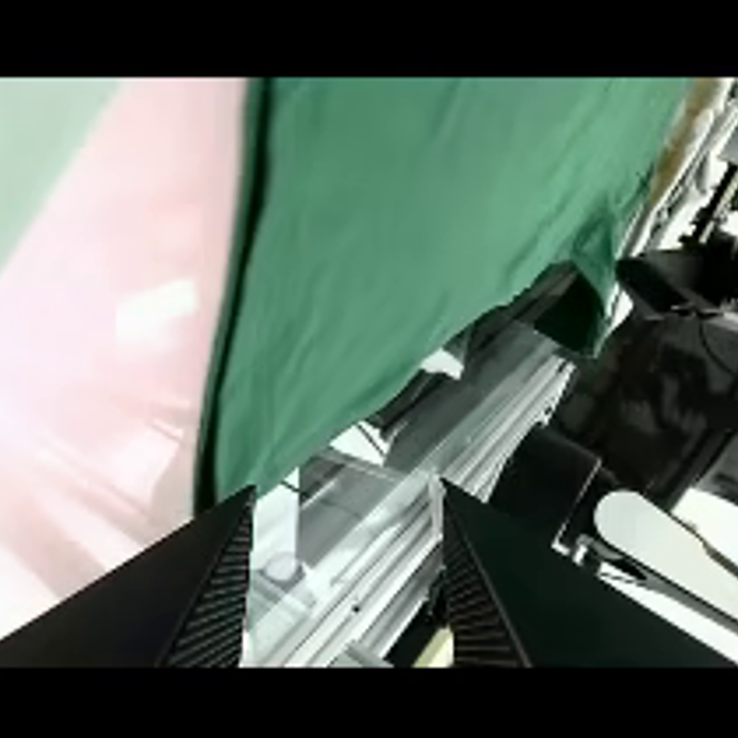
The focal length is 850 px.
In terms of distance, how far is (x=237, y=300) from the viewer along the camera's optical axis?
220 mm

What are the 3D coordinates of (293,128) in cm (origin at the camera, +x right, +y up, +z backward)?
(-1.8, 5.7, -20.0)

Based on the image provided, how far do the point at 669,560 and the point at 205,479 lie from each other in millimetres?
606

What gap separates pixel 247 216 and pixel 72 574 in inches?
4.11

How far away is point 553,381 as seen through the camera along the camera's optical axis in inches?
35.42

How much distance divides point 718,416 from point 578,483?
1096 mm

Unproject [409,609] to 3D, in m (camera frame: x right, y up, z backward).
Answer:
(0.034, -0.202, -0.707)

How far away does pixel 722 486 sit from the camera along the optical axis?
5.865 feet

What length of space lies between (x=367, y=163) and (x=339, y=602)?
1.054 feet

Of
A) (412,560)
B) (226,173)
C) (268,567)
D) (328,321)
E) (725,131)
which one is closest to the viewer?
(226,173)

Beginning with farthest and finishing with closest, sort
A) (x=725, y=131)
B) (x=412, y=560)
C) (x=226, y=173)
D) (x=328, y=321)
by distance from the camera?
1. (x=725, y=131)
2. (x=412, y=560)
3. (x=328, y=321)
4. (x=226, y=173)

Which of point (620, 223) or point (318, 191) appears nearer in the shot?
point (318, 191)

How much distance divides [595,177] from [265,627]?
36.0cm

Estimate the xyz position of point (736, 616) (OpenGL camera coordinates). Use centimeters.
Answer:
(31.8, -21.5, -73.8)

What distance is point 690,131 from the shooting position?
33.84 inches

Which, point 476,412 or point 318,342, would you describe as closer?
point 318,342

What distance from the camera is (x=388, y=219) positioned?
277 millimetres

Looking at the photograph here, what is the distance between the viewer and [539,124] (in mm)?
379

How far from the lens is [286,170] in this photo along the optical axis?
207mm

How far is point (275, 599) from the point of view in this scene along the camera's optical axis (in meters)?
0.399

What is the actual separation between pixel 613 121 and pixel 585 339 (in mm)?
201

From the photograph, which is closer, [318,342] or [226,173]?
[226,173]

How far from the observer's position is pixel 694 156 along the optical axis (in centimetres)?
90.1
